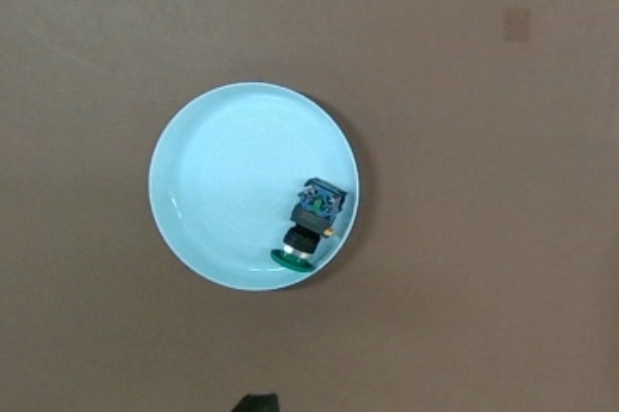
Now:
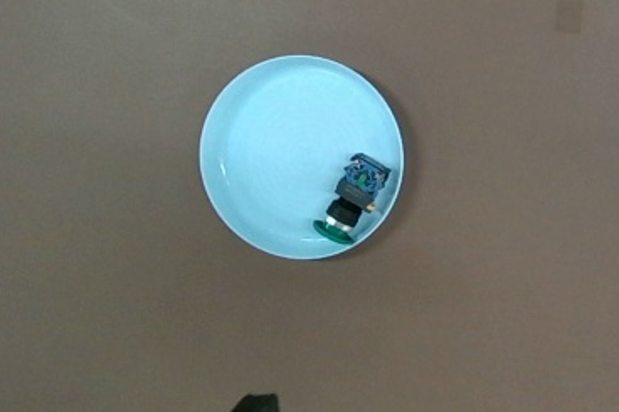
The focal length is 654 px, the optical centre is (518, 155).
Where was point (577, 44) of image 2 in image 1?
[528, 52]
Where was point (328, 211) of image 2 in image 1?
[285, 239]
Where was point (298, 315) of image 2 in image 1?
[262, 348]
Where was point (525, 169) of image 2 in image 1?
[484, 182]
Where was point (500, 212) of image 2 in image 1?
[461, 228]
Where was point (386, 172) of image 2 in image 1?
[341, 195]
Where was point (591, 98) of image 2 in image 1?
[545, 106]
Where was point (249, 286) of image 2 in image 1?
[210, 322]
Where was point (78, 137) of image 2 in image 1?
[22, 181]
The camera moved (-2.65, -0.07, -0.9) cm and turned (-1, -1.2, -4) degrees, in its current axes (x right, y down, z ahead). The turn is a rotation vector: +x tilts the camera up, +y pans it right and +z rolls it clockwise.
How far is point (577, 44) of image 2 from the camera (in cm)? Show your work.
Match in image 1: (528, 52)
Lens distortion: small
Corrected for the turn = (528, 52) rotated by (1, 1.2, 4) degrees = (549, 42)
Shift in x = 549 − 577 = -28 px
Pixels from centre = 549 − 518 = 31 px
Depth = (focal length × move right − pixels from centre × move ahead) / shift = (654 × (-2.65) − 31 × (-0.9)) / (-28) = (-1733.1 − (-27.9)) / (-28) = -1705.2 / (-28) = 60.9 cm
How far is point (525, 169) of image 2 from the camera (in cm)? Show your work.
Match in image 1: (484, 182)
Lens distortion: small
Corrected for the turn = (484, 182) rotated by (1, 1.2, 4) degrees = (496, 169)
Shift in x = 496 − 525 = -29 px
Pixels from centre = 496 − 518 = -22 px
Depth = (focal length × move right − pixels from centre × move ahead) / shift = (654 × (-2.65) − (-22) × (-0.9)) / (-29) = (-1733.1 − 19.8) / (-29) = -1752.9 / (-29) = 60.4 cm
